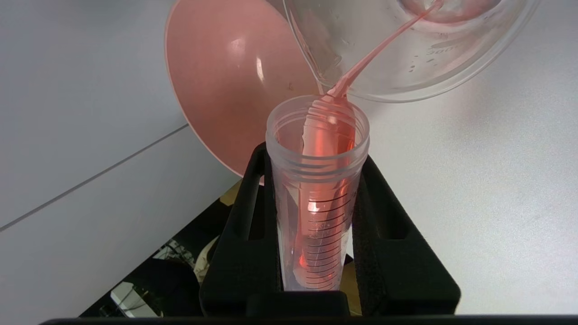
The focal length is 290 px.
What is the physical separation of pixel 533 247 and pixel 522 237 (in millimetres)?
10

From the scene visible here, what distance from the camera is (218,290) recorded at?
0.212 feet

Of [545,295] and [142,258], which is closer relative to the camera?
[545,295]

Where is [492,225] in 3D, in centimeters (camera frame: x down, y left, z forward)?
(5.1, -16.2, 22.7)

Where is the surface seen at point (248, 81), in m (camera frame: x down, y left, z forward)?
(-0.074, 0.036, 0.273)

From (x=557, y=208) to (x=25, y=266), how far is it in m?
0.521

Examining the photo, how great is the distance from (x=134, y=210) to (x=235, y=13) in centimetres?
37.9

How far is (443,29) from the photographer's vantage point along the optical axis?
0.175m

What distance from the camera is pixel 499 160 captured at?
199 mm

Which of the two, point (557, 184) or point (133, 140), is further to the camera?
point (133, 140)

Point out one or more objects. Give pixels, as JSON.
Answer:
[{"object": "slim clear graduated red-pigment tube", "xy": [318, 189]}]

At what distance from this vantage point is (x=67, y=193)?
1.066 ft

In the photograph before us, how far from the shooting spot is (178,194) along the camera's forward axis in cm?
57.1

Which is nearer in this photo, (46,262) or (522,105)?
(522,105)

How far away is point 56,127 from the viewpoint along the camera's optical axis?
26.3cm

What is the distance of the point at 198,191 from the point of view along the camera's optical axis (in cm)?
64.4

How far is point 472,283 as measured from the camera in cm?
26.9

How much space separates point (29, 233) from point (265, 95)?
298 millimetres
